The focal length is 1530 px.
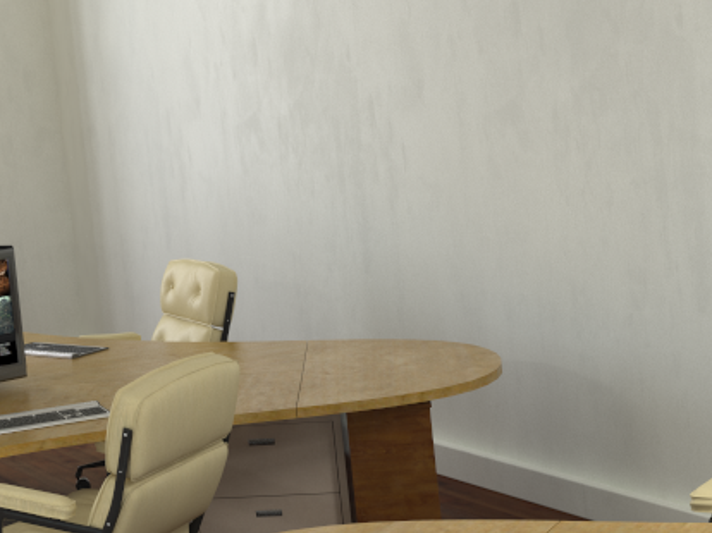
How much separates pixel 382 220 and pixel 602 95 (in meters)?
1.56

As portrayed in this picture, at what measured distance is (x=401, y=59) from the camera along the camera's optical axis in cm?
697

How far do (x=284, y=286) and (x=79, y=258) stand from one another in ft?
8.39

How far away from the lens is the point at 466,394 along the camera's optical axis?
22.9 feet

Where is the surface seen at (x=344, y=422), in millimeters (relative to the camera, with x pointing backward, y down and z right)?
(-6014, 588, -55)

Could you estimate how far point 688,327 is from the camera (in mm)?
5885

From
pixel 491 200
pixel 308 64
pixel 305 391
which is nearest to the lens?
pixel 305 391

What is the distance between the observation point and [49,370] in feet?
20.5

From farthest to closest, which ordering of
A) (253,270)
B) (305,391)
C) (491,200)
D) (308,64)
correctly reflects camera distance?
(253,270) → (308,64) → (491,200) → (305,391)

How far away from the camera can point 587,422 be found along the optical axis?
6.40 meters

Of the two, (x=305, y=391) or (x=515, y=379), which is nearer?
(x=305, y=391)

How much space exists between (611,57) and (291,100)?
2.19 meters

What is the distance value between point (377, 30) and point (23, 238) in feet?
12.5

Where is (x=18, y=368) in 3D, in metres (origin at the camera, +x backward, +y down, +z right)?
(-5.87, 0.41, -1.30)

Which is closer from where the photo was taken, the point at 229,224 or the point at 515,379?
the point at 515,379

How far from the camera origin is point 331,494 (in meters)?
5.64

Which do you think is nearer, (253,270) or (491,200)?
(491,200)

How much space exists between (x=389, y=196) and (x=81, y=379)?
6.13 feet

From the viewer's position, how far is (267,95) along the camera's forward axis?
26.0 ft

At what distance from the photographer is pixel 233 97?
26.9 feet

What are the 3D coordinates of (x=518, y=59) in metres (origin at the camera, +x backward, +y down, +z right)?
(-6.35, -0.84, 0.64)

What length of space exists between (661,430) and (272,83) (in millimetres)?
2790

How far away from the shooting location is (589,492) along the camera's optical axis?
20.9 ft
